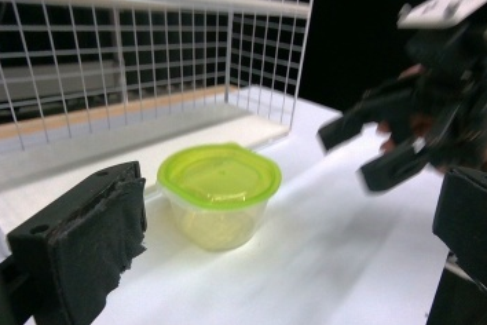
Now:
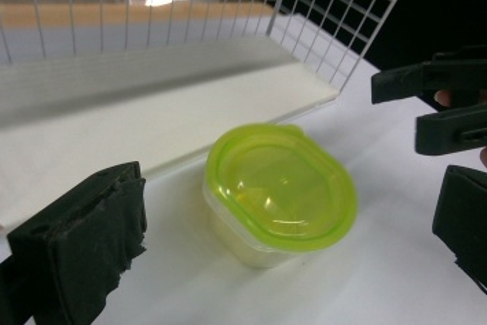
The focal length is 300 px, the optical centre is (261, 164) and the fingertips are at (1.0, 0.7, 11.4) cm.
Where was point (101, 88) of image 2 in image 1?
[89, 154]
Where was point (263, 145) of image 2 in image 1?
[205, 158]
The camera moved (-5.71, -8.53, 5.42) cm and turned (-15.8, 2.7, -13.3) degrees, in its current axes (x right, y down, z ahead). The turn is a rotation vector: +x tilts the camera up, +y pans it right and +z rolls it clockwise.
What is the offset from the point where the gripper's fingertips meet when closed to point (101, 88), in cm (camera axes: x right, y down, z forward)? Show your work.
Match in image 1: (89, 154)
Lens distortion: small
Corrected for the turn = (89, 154) rotated by (15.8, -2.7, 13.3) degrees = (75, 21)
Disparity in y = 21 - 88 = -67 px
Pixels from centre = 21 - 164 = -143 px
Depth = (focal length * move down - pixels from centre * move ahead) / disparity = (300 * (-8.53) - (-143) * 5.42) / (-67) = (-2559 - (-775.06)) / (-67) = -1783.94 / (-67) = 26.6 cm
Right of the camera: about -14.4 cm
Down from the camera: about -6.7 cm
Offset = (right, down, depth) - fingertips = (-14.4, -6.7, 26.6) - (1.0, 0.7, 11.4) = (-15.4, -7.4, 15.2) cm
Between the fingers? no
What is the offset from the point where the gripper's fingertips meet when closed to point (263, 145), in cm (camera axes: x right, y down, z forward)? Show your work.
Match in image 1: (205, 158)
Lens distortion: small
Corrected for the turn = (205, 158) rotated by (15.8, -2.7, 13.3) degrees = (200, 57)
Disparity in y = 57 - 145 = -88 px
Pixels from centre = 57 - 164 = -107 px
Depth = (focal length * move down - pixels from centre * move ahead) / disparity = (300 * (-8.53) - (-107) * 5.42) / (-88) = (-2559 - (-579.94)) / (-88) = -1979.06 / (-88) = 22.5 cm
Right of the camera = (x - centre x) * depth / focal length = (263 - 261) * 22.5 / 300 = 0.1 cm
Down from the camera = (y - centre y) * depth / focal length = (145 - 164) * 22.5 / 300 = -1.4 cm
Offset = (right, down, depth) - fingertips = (0.1, -1.4, 22.5) - (1.0, 0.7, 11.4) = (-0.9, -2.1, 11.1) cm
Between the fingers? no
